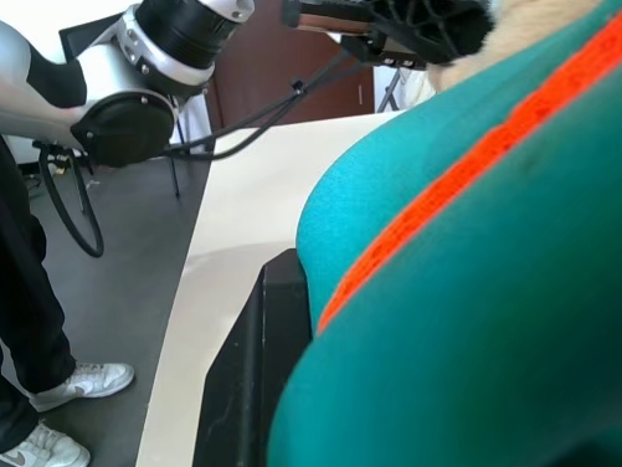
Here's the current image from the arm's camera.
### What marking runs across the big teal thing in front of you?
A bright orange-red stripe

### Find the depth of the spot at pixel (x=386, y=265).
Around 57 mm.

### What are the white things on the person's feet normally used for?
They are shoes, worn to protect and cushion the feet when walking.

### I want to know how far the point at (x=486, y=299) is from the camera.
Around 48 mm.

### Depth check: is the spot at pixel (x=522, y=160) in front of the spot at pixel (x=183, y=10) from the camera's point of view? True or false?
True.

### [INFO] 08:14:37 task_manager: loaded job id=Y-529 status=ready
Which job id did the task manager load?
Y-529

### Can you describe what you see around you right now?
A large teal object with a bright stripe fills the right side of my view, close to the camera, beside a pale tabletop. A robot arm with dark cables reaches in from the top left. Someone in dark trousers is standing on the grey floor to the left.

